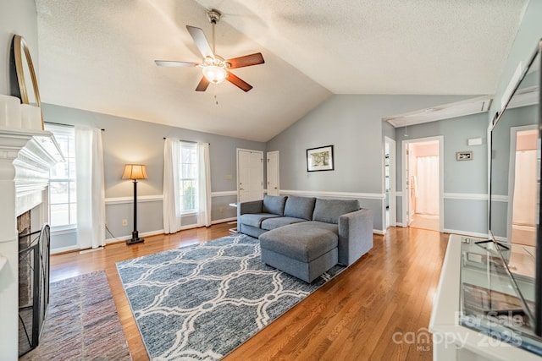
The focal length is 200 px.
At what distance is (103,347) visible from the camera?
4.70 ft

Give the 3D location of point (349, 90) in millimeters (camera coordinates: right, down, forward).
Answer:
(1535, -1776, 3984)

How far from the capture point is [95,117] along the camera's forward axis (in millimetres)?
3564

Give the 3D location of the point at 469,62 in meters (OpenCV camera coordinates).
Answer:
(2.08, -1.24, 2.13)

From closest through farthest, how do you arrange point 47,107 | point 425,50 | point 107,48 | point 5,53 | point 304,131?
point 5,53 → point 425,50 → point 107,48 → point 47,107 → point 304,131

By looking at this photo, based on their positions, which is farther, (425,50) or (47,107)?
(47,107)

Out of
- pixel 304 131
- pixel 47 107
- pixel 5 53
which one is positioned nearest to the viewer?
pixel 5 53

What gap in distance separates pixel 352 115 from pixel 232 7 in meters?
3.07

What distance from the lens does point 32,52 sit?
1.89 meters

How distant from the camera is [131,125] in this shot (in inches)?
156

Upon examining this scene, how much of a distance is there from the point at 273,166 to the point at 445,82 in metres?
4.23

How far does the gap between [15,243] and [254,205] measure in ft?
11.3

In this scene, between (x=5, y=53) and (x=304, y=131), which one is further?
(x=304, y=131)

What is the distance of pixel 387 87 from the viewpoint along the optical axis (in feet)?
11.1

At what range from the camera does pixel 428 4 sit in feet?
4.90

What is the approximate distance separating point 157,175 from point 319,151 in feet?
12.0

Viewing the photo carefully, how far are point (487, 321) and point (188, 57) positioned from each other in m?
3.66

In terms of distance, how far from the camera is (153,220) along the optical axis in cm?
425

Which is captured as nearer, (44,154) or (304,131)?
(44,154)

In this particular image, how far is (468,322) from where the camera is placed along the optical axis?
730 millimetres

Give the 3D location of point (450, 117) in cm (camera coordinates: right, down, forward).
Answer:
(353, -125, 400)

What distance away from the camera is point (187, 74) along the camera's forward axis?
10.3 feet

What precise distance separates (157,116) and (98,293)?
10.3 ft
